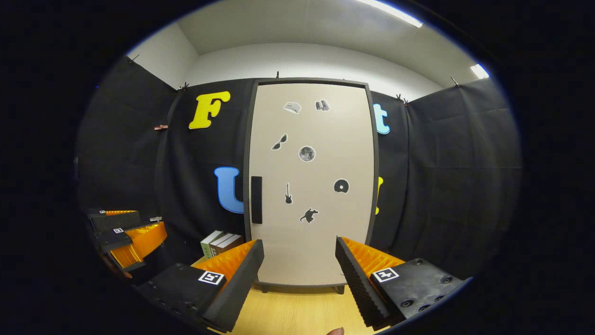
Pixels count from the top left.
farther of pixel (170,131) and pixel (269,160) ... Pixel (170,131).
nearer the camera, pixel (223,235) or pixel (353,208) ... Pixel (353,208).
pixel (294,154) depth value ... 39.2cm.
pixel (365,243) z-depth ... 37.3cm.
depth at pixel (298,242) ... 38.8cm.
